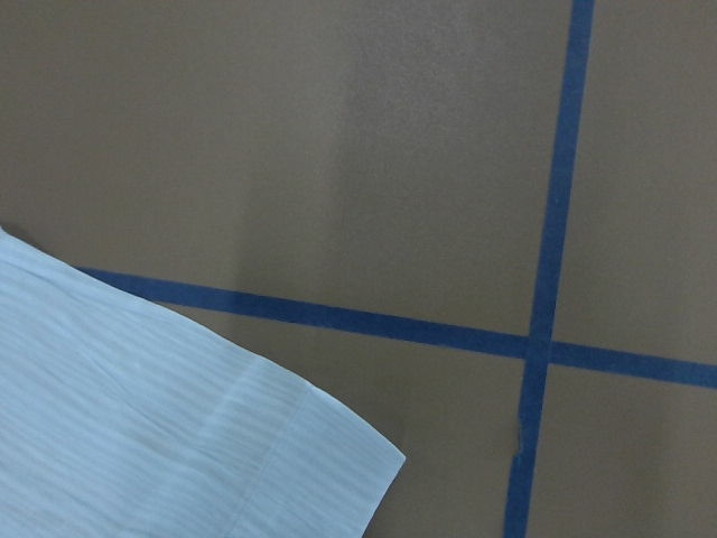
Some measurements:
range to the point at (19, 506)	22 cm.
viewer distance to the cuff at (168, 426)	22 cm.
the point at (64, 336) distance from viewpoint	23 cm.
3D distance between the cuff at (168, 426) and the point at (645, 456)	20 cm.
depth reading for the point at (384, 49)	24 cm.
